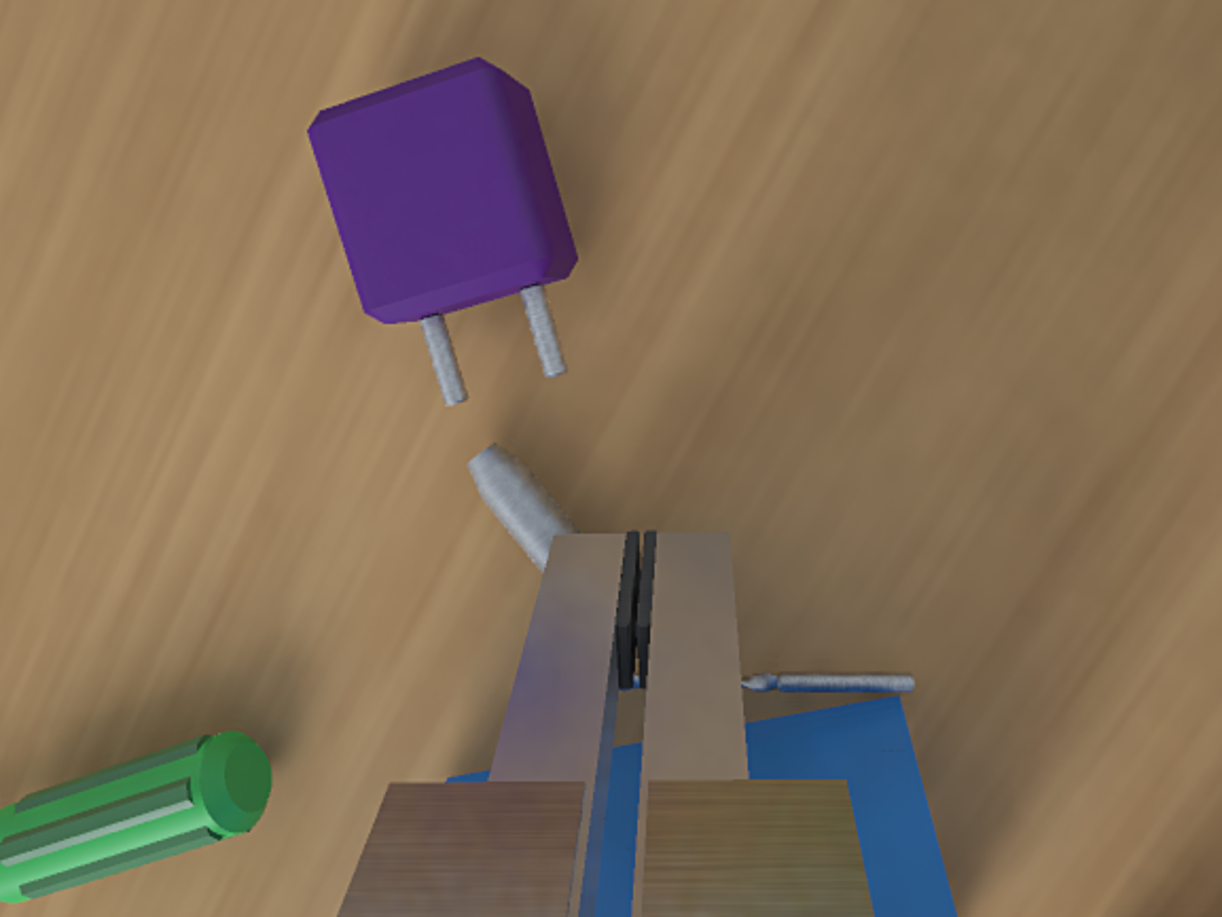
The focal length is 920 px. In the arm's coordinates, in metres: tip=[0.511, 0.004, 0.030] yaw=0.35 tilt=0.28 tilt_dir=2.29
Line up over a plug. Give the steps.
Plug: pixel (519, 502)
Going straight down, the gripper lands at: (654, 539)
Error right in the picture ~ -0.023 m
Error up in the picture ~ 0.010 m
Picture right, in the arm's axes = (cos(yaw), sin(yaw)) = (cos(0.35), sin(0.35)) = (0.939, 0.343)
Picture up, in the arm's axes = (-sin(yaw), cos(yaw)) = (-0.343, 0.939)
Move = error right * picture right + error up * picture up = -0.023 * (0.939, 0.343) + 0.010 * (-0.343, 0.939) = (-0.025, 0.002) m
Target = tip + move = (0.511, 0.004) + (-0.025, 0.002) = (0.486, 0.006) m
Distance to move = sqrt((-0.025)**2 + 0.002**2) = 0.025 m
Lined up already (within 0.02 m)? 0.025 >= 0.02, so no
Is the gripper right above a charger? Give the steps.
Charger: pixel (447, 206)
Going straight down, the gripper lands at: (654, 539)
Error right in the picture ~ -0.029 m
Error up in the picture ~ 0.062 m
Picture right, in the arm's axes = (cos(yaw), sin(yaw)) = (cos(0.35), sin(0.35)) = (0.939, 0.343)
Picture up, in the arm's axes = (-sin(yaw), cos(yaw)) = (-0.343, 0.939)
Move = error right * picture right + error up * picture up = -0.029 * (0.939, 0.343) + 0.062 * (-0.343, 0.939) = (-0.048, 0.048) m
Target = tip + move = (0.511, 0.004) + (-0.048, 0.048) = (0.463, 0.052) m
Distance to move = sqrt((-0.048)**2 + 0.048**2) = 0.068 m
Lined up (within 0.02 m)? 0.068 >= 0.02, so no
